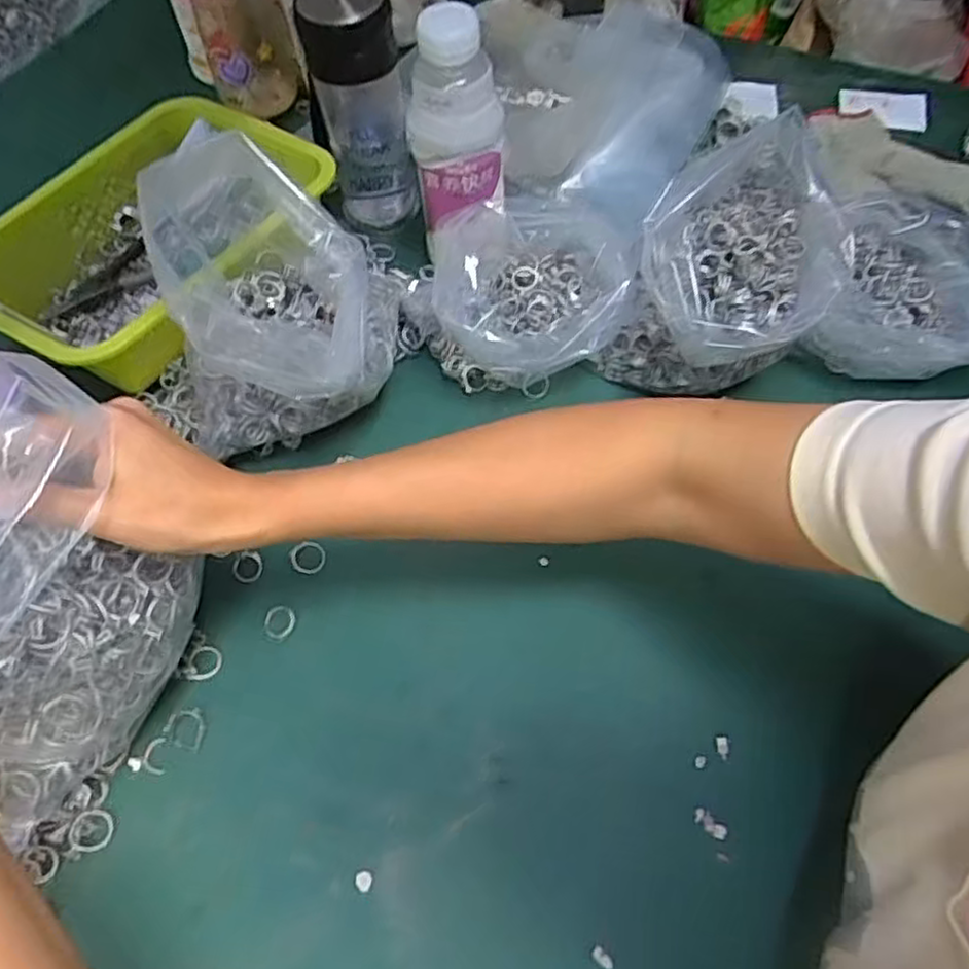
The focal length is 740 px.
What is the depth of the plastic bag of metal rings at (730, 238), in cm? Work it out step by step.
Edge pixels: (648, 295), (832, 204)
Real span ≈ 13.6 cm
Apparent span = √((832 - 648)² + (295 - 204)²) = 205 px
Depth = focal length × real span / apparent span = 740 × 13.6 / 205 = 49.1 cm
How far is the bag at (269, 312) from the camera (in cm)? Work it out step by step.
Edge pixels: (225, 130), (225, 461)
Real span ≈ 21.1 cm
Apparent span = 461 - 130 = 331 px
Depth = focal length × real span / apparent span = 740 × 21.1 / 331 = 47.2 cm
